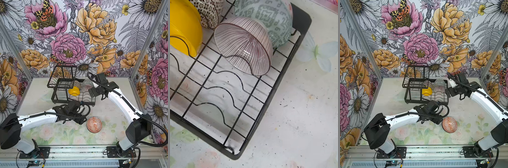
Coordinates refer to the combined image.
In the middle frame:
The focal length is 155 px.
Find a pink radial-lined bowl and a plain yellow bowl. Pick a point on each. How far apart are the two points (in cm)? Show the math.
Pink radial-lined bowl: at (243, 45), depth ≈ 31.4 cm
Plain yellow bowl: at (171, 21), depth ≈ 22.6 cm
Offset in the image plane ≈ 10.1 cm
Depth offset = 31.4 - 22.6 = 8.8 cm
Total distance = sqrt(offset in the image plane^2 + depth offset^2) = sqrt(10.1^2 + 8.8^2) = 13.4 cm
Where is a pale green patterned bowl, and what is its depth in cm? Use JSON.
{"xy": [264, 9], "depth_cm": 25.7}
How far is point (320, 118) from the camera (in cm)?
33.6
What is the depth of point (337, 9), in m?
0.41
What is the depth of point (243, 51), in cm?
31.9
